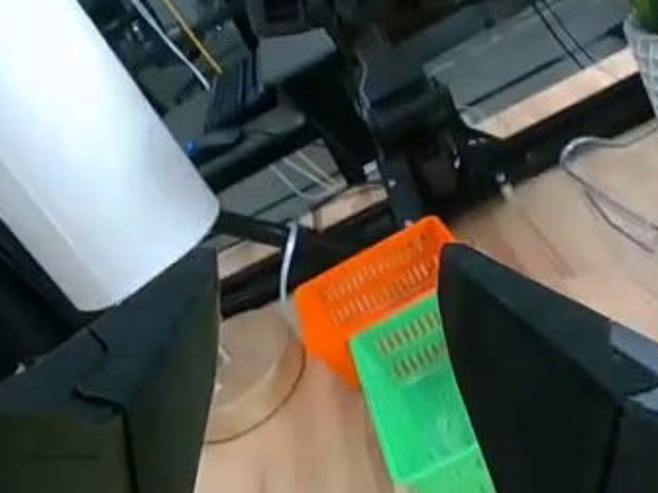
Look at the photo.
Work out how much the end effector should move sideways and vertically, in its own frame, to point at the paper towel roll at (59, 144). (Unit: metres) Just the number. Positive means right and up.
-0.173, -0.100
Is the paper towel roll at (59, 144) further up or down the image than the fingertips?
up
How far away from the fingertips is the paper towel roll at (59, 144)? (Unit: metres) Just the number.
0.410
